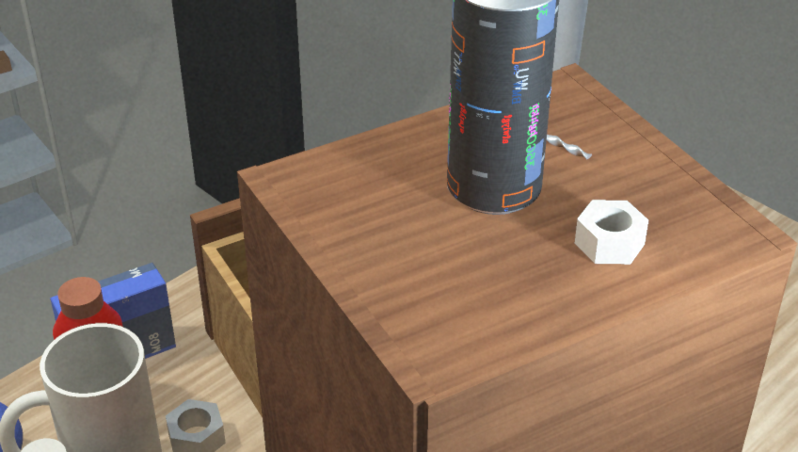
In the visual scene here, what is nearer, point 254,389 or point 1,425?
point 1,425

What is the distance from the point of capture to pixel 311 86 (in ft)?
9.842

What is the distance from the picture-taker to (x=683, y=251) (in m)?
0.666

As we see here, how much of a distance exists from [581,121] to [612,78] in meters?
2.322

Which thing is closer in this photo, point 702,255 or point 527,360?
point 527,360

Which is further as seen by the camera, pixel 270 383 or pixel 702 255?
pixel 270 383

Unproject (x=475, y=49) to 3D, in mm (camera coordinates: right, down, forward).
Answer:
(38, -87, 623)

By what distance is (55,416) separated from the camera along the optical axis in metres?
0.843

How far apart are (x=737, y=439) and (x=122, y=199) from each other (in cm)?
207.4

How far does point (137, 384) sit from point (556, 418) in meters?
0.319

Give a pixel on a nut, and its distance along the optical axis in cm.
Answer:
(611, 232), 65.1 cm

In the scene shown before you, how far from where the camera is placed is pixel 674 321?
64.7 centimetres

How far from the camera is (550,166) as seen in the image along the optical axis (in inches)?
28.47

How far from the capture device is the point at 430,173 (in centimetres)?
71.8

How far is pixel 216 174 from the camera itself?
260.5cm

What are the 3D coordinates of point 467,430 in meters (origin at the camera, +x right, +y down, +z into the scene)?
(0.033, 0.099, 0.610)

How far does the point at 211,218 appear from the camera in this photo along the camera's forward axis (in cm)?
92.4

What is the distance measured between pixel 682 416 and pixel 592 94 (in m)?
0.205
